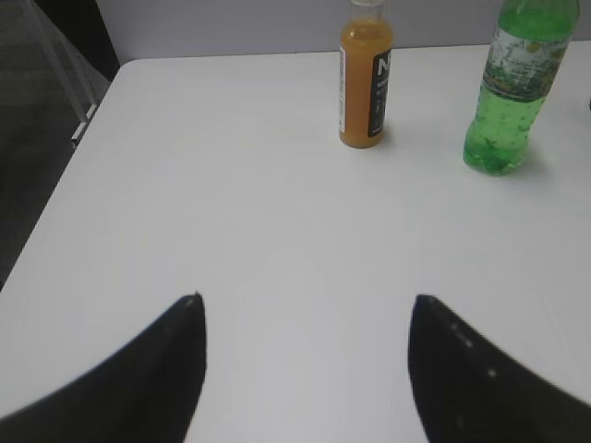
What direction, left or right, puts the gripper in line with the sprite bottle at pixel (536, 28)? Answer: right
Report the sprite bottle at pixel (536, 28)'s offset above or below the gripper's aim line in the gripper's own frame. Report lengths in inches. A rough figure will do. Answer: 3 inches up
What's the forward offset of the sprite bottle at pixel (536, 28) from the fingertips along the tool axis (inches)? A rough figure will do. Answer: around 11 inches
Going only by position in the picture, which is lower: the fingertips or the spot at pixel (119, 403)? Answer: the spot at pixel (119, 403)
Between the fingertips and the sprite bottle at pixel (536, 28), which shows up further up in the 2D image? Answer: the sprite bottle at pixel (536, 28)
